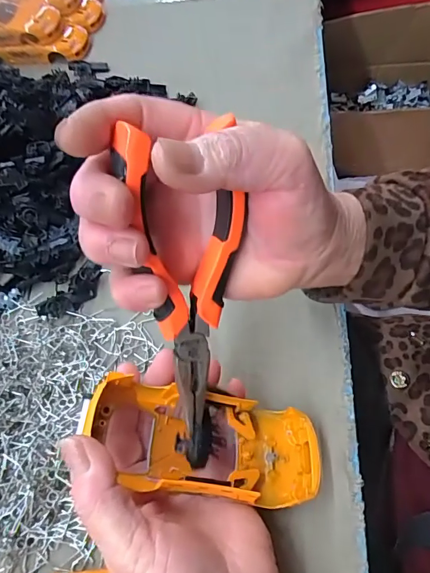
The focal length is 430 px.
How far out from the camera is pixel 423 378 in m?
0.344

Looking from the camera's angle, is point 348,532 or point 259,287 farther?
point 348,532

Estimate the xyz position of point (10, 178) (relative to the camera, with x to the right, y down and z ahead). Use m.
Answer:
(-0.166, -0.088, 0.347)

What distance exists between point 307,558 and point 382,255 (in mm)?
173

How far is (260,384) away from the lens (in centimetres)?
28.3

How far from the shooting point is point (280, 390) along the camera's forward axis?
0.281 meters

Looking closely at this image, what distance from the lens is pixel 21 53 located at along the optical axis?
18.56 inches

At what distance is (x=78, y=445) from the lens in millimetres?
184

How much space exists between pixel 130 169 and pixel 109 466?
127 millimetres

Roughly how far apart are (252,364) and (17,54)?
433 mm

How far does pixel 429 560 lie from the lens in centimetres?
27.6

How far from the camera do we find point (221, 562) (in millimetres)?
189

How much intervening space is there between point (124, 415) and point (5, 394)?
0.099 meters

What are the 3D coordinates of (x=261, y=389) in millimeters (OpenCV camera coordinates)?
(30, 68, 281)

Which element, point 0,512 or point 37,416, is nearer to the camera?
point 0,512

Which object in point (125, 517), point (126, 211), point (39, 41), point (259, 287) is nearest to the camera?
point (126, 211)

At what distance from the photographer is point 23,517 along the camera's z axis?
9.83 inches

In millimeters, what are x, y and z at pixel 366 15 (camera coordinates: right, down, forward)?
(303, -543, 851)

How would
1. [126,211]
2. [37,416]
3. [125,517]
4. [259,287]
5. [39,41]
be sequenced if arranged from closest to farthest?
[126,211]
[125,517]
[259,287]
[37,416]
[39,41]

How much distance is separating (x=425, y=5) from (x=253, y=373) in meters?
0.912

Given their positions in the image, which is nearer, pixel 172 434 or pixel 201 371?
pixel 201 371

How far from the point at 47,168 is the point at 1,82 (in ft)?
0.462

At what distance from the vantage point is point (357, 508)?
0.803 feet
